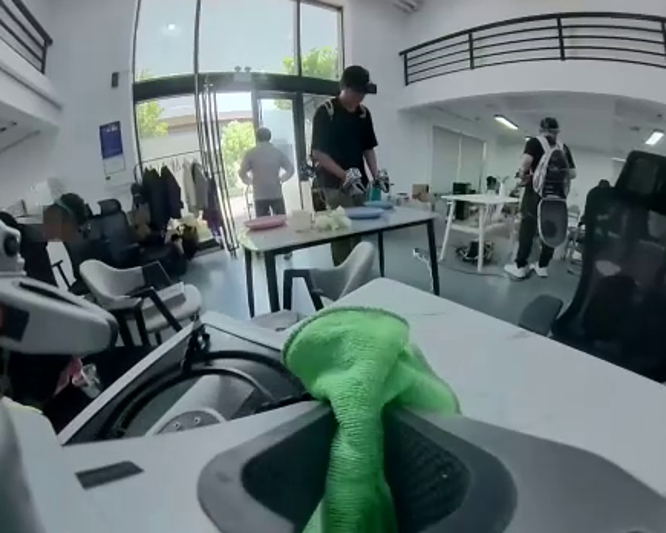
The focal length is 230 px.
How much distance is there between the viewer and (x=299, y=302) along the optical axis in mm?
2011

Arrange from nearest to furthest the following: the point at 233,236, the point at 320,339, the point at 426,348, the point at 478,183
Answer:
the point at 320,339
the point at 426,348
the point at 233,236
the point at 478,183

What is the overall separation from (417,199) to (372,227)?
4319mm

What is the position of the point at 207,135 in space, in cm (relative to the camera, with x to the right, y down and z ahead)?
(-185.6, -191.8, 303.7)

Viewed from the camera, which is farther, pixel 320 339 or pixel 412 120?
pixel 412 120

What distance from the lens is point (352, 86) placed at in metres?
1.362

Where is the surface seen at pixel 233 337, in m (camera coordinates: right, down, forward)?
(-0.104, 0.072, 0.226)

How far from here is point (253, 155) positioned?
255.4 cm

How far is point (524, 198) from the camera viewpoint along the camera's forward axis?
1.792 meters

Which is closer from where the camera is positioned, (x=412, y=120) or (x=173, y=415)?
(x=173, y=415)

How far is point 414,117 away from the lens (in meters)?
4.437

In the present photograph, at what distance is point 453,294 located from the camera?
182.3cm

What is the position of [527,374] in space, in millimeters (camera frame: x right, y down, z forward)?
(252, 139, 219)

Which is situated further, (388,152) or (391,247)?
(388,152)

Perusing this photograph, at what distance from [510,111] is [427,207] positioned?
8.238 feet

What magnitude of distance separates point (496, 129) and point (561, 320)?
18.920ft

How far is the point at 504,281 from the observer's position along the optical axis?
193.5 cm

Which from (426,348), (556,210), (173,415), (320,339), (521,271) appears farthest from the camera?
(521,271)

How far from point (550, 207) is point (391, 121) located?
367.4 cm

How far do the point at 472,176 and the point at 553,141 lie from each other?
404.5cm

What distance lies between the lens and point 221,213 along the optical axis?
3.224 m

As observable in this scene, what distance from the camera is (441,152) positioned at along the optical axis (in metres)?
4.926

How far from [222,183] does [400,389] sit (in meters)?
3.643
